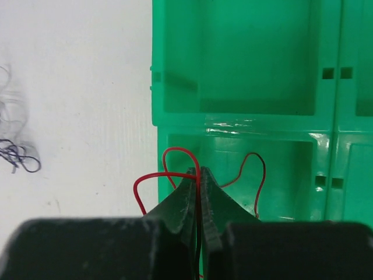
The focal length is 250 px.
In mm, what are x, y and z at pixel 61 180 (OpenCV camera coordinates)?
(-171, 56, 354)

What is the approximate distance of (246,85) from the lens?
0.237 meters

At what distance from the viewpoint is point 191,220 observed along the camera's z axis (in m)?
0.073

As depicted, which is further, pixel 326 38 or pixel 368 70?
pixel 368 70

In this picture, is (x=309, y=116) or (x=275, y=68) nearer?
(x=309, y=116)

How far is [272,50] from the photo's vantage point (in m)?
0.225

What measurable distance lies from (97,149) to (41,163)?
102 millimetres

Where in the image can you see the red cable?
(177,149)

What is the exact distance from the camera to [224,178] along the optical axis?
0.258 meters

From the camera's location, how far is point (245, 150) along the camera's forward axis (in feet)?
0.811

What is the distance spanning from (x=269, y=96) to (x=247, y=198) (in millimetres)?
103

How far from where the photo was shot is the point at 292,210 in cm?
23.6

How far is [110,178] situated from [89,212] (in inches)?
2.45

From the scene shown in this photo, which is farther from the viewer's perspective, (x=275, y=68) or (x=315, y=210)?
(x=275, y=68)

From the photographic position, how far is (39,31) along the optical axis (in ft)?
1.099

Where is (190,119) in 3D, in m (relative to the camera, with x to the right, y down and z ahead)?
(0.003, -0.015, 0.185)

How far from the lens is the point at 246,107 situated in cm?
24.0

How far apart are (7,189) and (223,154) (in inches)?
13.64
